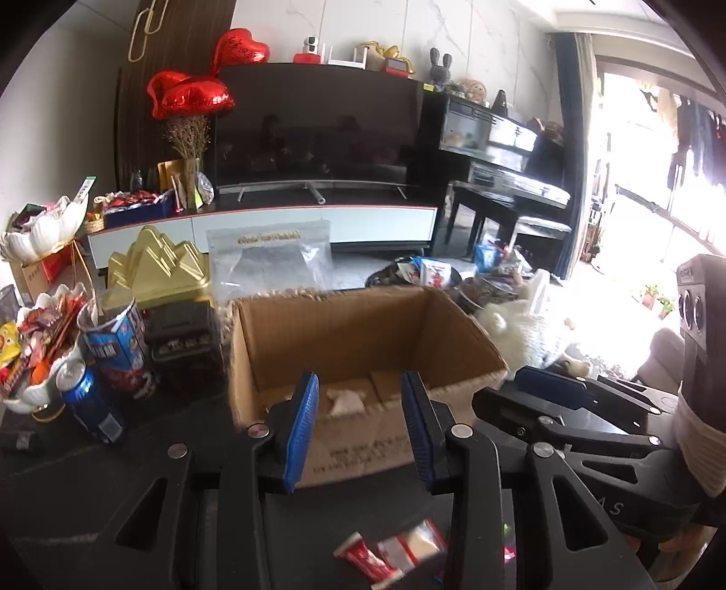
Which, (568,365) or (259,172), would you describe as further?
(259,172)

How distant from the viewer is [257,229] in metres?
0.403

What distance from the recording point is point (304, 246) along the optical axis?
44.2cm

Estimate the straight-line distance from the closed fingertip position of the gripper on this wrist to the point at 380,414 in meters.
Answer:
0.066

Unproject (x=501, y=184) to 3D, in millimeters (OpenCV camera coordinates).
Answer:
(833, -734, 1372)

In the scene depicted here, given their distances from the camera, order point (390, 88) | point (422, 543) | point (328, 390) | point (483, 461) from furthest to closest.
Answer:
1. point (390, 88)
2. point (328, 390)
3. point (422, 543)
4. point (483, 461)

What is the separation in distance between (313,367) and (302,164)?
1.401 meters

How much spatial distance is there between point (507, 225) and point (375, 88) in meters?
1.150

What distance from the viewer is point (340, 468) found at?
235 millimetres

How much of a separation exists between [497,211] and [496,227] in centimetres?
20.1

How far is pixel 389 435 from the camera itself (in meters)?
0.211

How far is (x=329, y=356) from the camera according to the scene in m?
0.343

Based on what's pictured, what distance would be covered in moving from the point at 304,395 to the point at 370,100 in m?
1.682

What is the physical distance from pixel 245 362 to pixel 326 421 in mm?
138

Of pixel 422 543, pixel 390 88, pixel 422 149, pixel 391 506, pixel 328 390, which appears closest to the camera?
pixel 422 543

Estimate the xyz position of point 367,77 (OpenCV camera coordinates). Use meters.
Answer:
(0.043, -1.285, 1.160)

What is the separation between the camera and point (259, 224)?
1.234m

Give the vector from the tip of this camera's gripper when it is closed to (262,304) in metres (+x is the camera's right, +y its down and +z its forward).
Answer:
(-0.098, -0.039, 0.143)

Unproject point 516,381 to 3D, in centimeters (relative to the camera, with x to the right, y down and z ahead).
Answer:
(10.9, 5.1, 16.8)

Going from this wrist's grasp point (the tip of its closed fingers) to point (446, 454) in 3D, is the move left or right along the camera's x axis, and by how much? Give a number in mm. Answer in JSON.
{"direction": "right", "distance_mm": 25}

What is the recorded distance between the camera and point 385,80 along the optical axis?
1192 mm

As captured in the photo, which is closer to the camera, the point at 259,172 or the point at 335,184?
the point at 259,172

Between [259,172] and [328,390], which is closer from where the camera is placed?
[328,390]

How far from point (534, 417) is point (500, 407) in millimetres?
21

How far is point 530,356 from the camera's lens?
381 mm

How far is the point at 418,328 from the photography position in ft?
1.179

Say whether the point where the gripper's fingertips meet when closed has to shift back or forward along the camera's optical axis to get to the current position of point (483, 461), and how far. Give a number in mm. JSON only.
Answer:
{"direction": "back", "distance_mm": 70}
